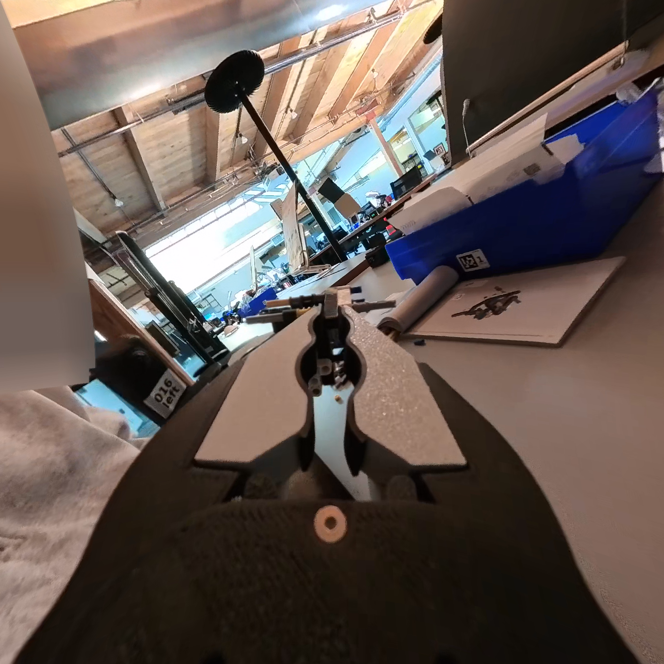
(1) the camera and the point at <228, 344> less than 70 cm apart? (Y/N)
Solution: N
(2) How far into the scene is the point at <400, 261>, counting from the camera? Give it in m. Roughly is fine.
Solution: roughly 0.49 m
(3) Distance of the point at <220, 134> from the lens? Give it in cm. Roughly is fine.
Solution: roughly 434 cm
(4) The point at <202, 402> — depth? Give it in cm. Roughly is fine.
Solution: roughly 8 cm
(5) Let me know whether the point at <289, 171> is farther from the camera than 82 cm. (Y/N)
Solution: Y
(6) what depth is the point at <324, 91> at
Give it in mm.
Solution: roughly 4940 mm
